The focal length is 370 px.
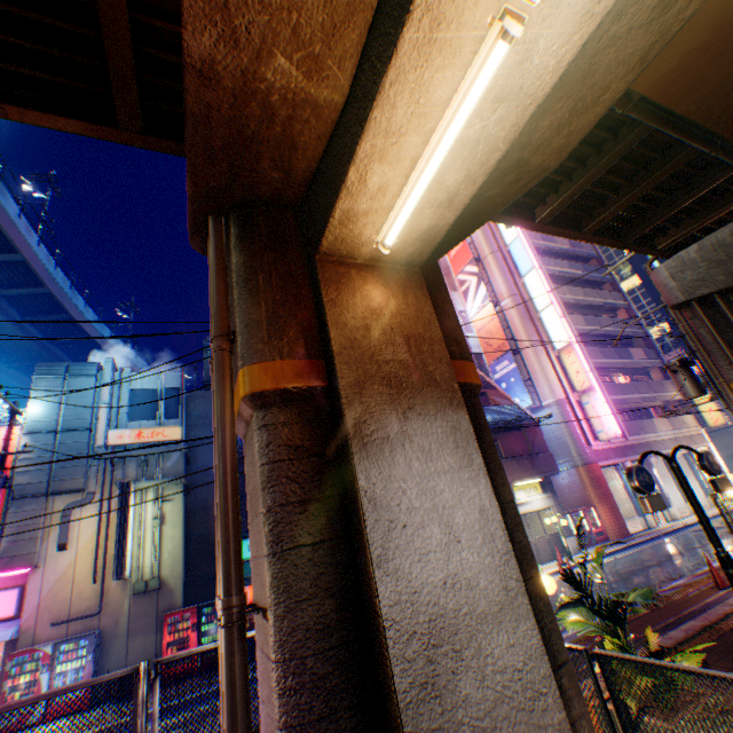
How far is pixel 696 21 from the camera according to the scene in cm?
433

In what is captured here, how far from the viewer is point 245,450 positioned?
15.0 ft

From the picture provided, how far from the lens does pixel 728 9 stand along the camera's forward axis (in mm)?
4289

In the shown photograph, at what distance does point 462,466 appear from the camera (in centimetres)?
390

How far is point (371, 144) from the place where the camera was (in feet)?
11.0

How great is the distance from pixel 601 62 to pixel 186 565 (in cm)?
2121

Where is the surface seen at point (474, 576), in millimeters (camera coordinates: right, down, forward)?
(1002, 1947, 3395)

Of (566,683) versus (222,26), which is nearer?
(222,26)

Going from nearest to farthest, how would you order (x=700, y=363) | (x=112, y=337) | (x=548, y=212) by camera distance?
(x=548, y=212) → (x=112, y=337) → (x=700, y=363)

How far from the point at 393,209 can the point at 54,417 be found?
58.6ft

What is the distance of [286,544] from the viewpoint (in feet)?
10.9

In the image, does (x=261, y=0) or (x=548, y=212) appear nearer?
(x=261, y=0)

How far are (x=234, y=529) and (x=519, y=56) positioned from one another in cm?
476

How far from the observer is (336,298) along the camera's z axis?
430 centimetres

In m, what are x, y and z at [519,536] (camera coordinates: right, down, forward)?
(1.77, 1.97, 4.24)

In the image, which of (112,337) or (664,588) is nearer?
(112,337)

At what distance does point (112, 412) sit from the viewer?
1659cm

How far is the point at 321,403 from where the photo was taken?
4031 millimetres

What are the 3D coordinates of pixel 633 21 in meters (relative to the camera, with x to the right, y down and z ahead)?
(2.51, -3.24, 3.44)

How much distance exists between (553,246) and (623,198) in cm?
2950

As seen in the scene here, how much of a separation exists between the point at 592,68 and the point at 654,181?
657cm

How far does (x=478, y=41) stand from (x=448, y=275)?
34787mm

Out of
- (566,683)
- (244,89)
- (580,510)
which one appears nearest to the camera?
(244,89)
